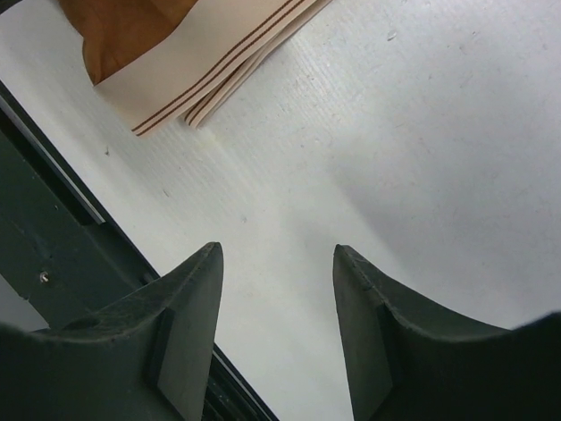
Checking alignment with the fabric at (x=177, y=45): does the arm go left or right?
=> Left.
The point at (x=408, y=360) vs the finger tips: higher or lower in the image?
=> Lower.
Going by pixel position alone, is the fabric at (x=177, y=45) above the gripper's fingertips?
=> Yes.
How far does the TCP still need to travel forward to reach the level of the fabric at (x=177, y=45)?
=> 11.9 cm.
